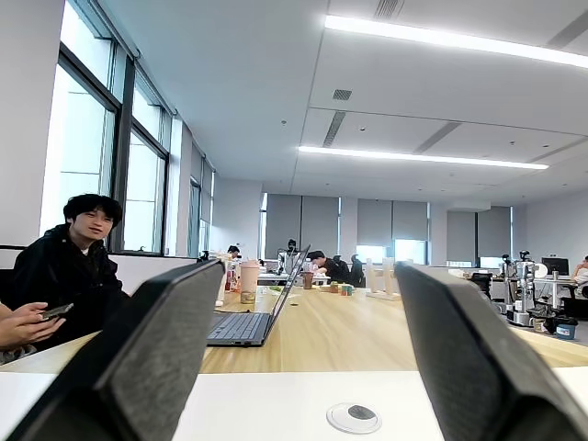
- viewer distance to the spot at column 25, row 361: 37.3 cm.
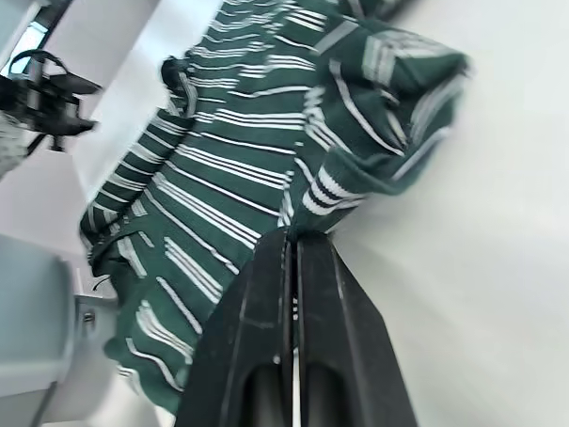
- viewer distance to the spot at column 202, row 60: 35.0 cm.
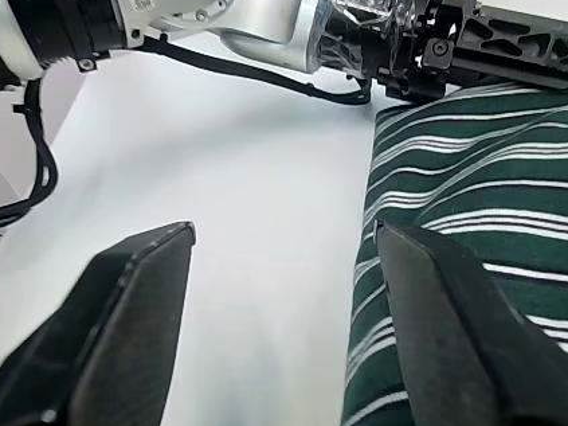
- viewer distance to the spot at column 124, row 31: 20.3 cm.
